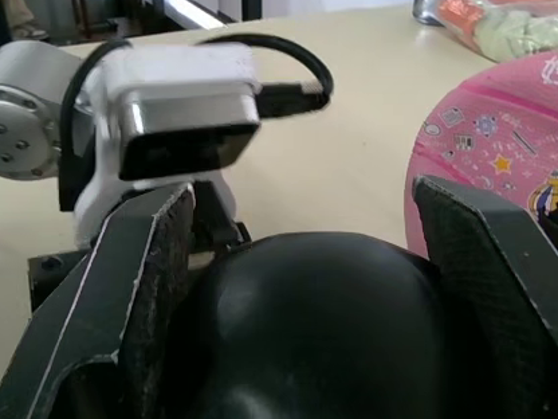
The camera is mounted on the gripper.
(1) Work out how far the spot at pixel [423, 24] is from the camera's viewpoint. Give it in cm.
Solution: 78.2 cm.
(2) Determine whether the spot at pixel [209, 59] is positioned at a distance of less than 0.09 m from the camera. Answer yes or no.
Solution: No.
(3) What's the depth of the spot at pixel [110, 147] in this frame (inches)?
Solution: 7.0 in.
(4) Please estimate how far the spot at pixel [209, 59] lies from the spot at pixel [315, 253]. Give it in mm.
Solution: 99 mm.
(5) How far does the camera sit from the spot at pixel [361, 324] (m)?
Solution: 0.072 m.
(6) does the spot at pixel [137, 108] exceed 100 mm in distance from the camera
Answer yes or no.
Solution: Yes.
